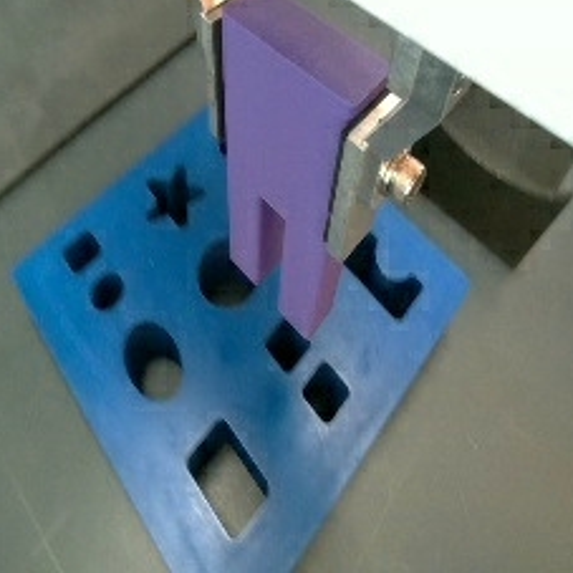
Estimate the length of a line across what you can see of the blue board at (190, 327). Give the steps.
Physical size ≈ 23.9 cm
Edge pixels: (52, 238), (369, 444)
Size in the image = √((369 − 52)² + (444 − 238)²) = 378 px
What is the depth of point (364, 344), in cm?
25.3
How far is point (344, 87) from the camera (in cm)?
12.3
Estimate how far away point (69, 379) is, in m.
0.242
